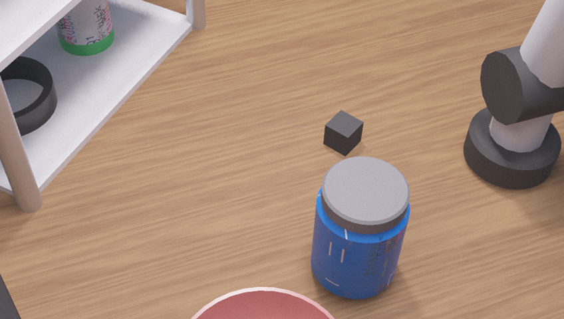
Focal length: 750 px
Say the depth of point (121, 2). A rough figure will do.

around 842 millimetres

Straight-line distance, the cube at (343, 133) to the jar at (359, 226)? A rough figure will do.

around 175 millimetres

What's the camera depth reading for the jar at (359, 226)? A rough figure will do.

around 532 millimetres

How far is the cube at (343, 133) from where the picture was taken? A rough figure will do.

around 691 millimetres

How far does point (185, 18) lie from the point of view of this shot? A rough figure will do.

around 825 millimetres

